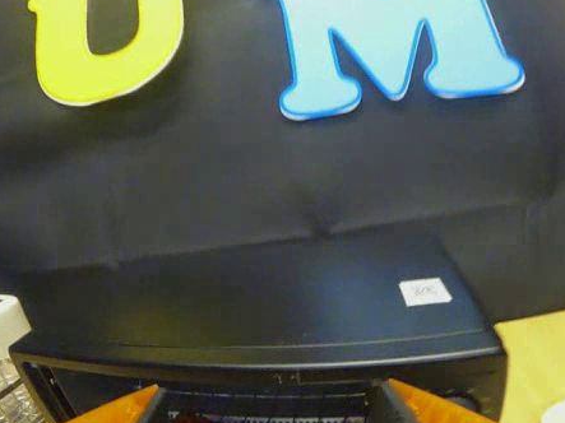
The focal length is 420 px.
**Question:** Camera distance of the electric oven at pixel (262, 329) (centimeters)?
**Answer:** It's about 22.4 cm away.

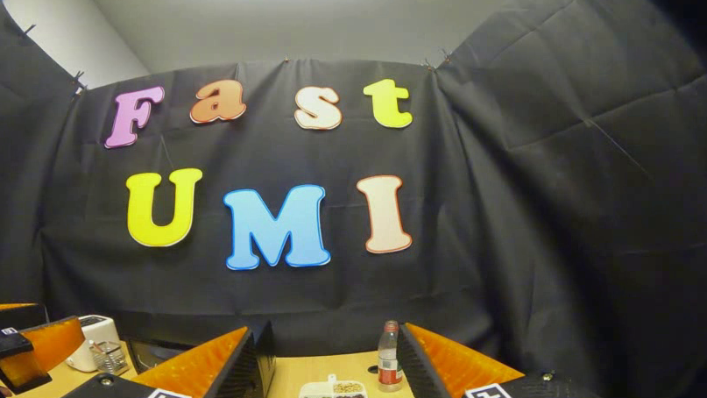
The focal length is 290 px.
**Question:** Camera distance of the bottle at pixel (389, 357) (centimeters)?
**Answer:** It's about 49.5 cm away.

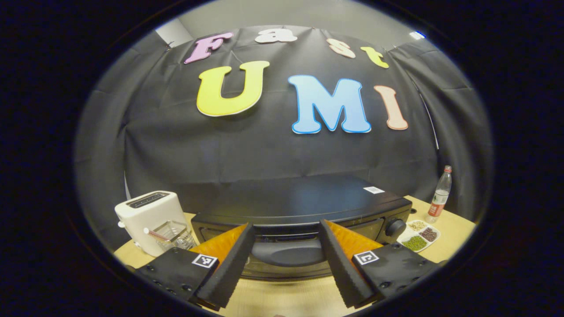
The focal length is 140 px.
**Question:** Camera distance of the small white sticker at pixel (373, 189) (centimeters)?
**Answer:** It's about 24.9 cm away.

